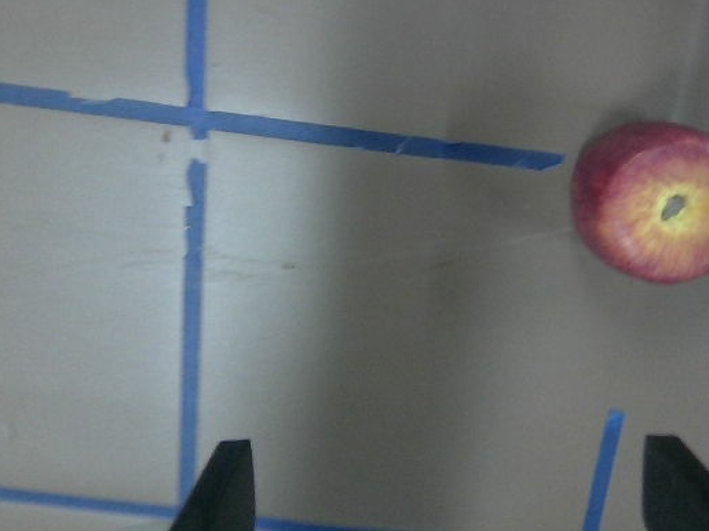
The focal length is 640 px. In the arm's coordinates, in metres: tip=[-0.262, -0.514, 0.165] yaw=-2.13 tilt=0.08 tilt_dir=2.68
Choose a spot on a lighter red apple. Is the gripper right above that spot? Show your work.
Lighter red apple: pixel (661, 191)
Where the gripper would land: (417, 261)
Error right in the picture ≈ 0.100 m
Error up in the picture ≈ 0.045 m
Picture right, in the arm's axes = (cos(yaw), sin(yaw)) = (cos(-2.13), sin(-2.13)) = (-0.531, -0.848)
Picture up, in the arm's axes = (-sin(yaw), cos(yaw)) = (0.848, -0.531)
Move = error right × picture right + error up × picture up = 0.100 × (-0.531, -0.848) + 0.045 × (0.848, -0.531) = (-0.015, -0.109) m
Target = tip + move = (-0.262, -0.514) + (-0.015, -0.109) = (-0.277, -0.623) m
Distance to move = √((-0.015)² + (-0.109)²) = 0.110 m
Lined up (within 0.02 m)? 0.110 ≥ 0.02, so no
